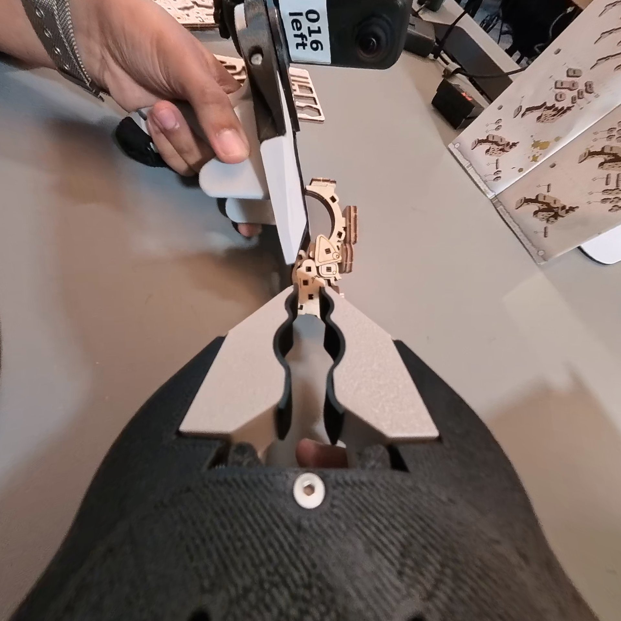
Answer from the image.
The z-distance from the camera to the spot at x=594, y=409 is 0.21m.
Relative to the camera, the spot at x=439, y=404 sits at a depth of 0.07m.
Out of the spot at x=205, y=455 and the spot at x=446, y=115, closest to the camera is the spot at x=205, y=455.
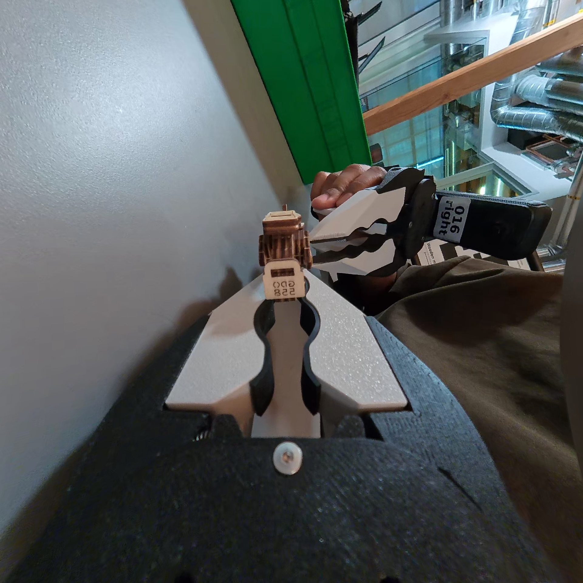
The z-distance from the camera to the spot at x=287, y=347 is 0.21m.
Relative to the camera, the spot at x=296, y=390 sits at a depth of 0.21m.
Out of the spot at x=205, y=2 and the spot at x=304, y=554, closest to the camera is the spot at x=304, y=554.
